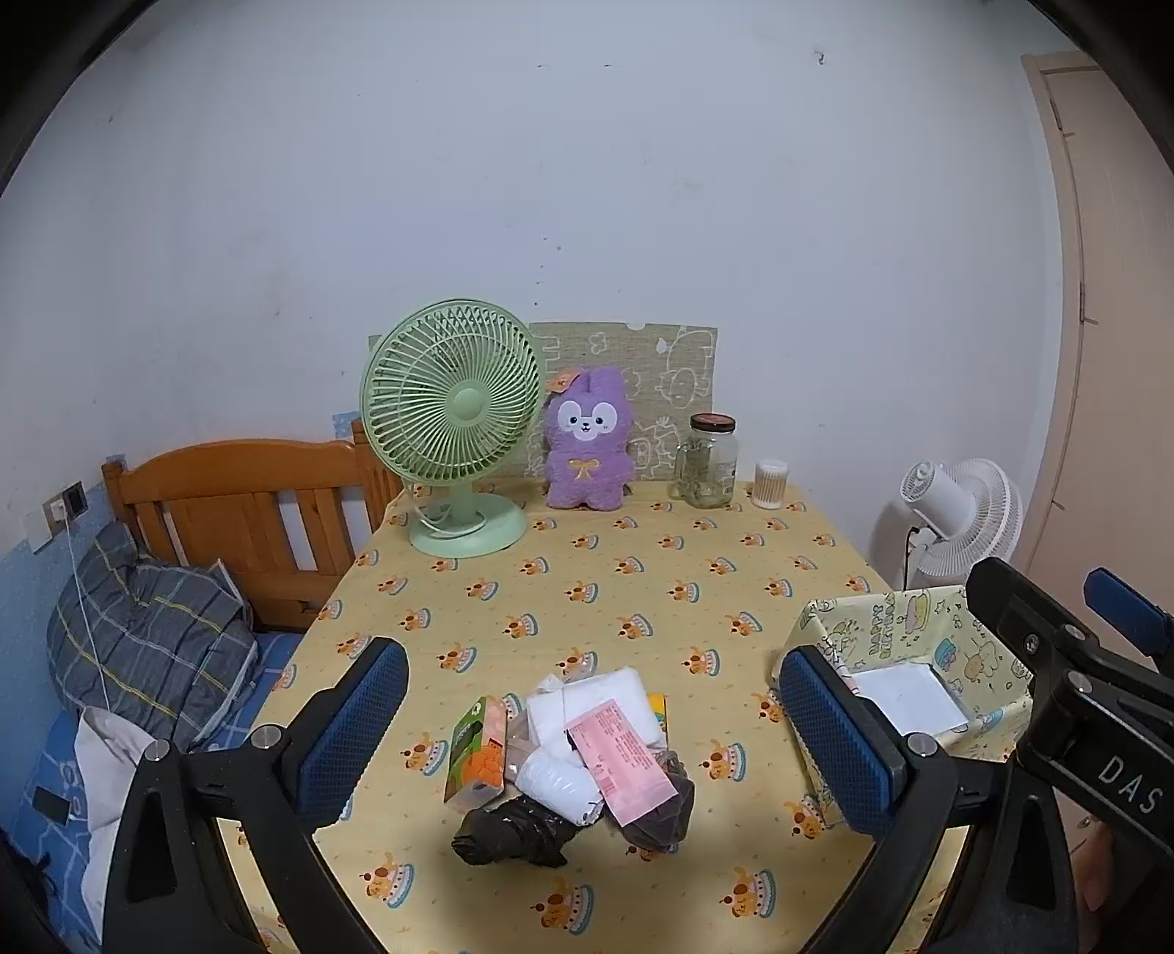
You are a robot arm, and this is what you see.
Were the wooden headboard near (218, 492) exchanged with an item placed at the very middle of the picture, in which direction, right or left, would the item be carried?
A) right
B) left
B

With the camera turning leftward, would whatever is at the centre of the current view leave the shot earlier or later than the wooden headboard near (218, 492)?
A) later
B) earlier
B

